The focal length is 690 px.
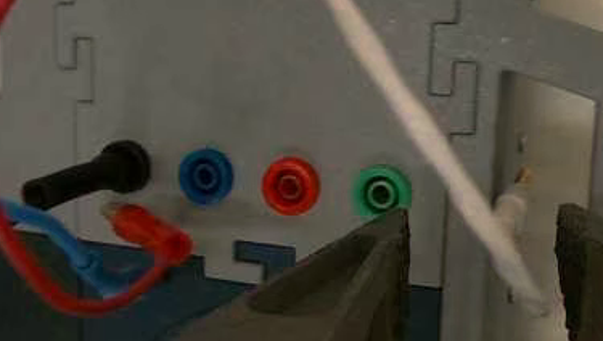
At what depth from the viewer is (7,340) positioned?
0.701 feet

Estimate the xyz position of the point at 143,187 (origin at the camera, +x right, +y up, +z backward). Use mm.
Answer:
(-38, -4, -185)

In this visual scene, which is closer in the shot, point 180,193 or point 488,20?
point 488,20

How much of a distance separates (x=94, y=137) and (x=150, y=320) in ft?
0.164

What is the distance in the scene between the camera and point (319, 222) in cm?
16.8

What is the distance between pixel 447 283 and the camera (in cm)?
15.8

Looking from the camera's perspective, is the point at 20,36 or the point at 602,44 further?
the point at 20,36

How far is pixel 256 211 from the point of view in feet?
0.572

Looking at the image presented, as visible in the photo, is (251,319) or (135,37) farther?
(135,37)

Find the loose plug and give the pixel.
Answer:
(513,205)

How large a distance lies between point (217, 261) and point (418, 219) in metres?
0.054

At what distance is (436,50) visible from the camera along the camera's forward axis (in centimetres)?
14.9

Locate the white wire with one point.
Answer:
(394,86)

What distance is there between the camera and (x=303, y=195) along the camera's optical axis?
16.7 cm

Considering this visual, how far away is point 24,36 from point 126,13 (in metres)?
0.031

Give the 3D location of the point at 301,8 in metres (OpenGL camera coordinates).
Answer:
(0.000, 0.038, -0.160)

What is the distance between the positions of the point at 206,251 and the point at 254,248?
0.013 meters

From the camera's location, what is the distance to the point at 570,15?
0.697 feet

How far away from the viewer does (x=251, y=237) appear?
0.176m
